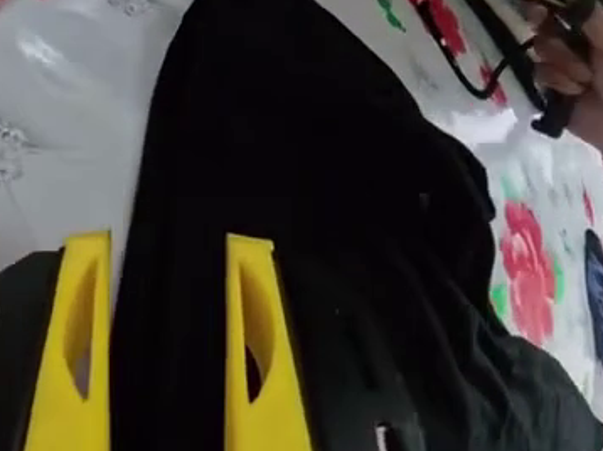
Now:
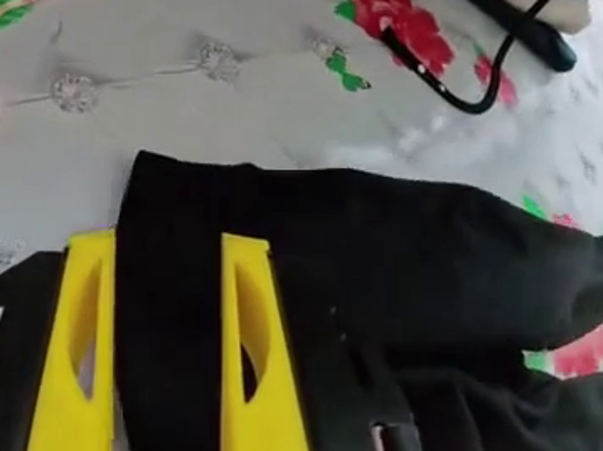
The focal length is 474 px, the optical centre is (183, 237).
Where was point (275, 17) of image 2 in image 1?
out of view
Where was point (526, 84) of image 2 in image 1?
[513, 101]
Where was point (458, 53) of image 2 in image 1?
[470, 51]
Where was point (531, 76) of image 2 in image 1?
[517, 98]
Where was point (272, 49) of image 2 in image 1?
out of view
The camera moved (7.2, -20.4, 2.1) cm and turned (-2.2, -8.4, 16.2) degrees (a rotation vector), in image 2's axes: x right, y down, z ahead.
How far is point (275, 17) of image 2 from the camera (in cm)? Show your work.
In image 1: out of view, so can't triangulate
Depth by eye ≈ 44.7 cm
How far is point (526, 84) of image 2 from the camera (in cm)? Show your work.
In image 1: (513, 101)
Lens distortion: too large to triangulate
Depth by eye ≈ 59.3 cm
